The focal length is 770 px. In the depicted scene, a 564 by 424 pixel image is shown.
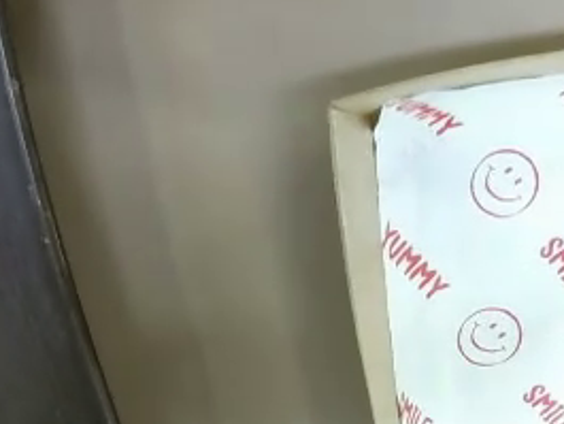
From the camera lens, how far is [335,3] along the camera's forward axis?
0.180 meters

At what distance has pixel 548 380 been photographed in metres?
0.205

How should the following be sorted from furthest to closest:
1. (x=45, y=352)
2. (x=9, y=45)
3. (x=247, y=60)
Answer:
(x=45, y=352) → (x=247, y=60) → (x=9, y=45)

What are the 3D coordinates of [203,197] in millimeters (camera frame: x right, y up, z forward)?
(-20, 4, 196)

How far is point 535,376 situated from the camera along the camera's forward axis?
0.672ft

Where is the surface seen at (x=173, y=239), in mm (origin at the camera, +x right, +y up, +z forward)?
(-28, -7, 200)

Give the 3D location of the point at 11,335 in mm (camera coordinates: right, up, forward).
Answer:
(-77, -34, 208)

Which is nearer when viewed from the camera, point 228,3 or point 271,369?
point 228,3

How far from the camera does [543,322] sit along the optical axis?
200 millimetres

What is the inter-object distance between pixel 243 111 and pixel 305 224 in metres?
0.033

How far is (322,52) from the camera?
0.184 meters

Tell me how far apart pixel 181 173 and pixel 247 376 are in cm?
5.9

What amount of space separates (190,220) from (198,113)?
28mm

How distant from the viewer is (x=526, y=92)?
18.2cm

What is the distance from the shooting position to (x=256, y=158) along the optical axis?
0.631 ft

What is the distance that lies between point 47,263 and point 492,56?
127mm

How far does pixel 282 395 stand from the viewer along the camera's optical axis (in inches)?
8.31

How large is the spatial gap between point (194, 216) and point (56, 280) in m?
0.043

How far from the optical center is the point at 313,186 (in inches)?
7.64

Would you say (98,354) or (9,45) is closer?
(9,45)

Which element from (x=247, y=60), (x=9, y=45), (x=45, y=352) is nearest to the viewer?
(x=9, y=45)

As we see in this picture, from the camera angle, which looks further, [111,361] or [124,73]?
[111,361]
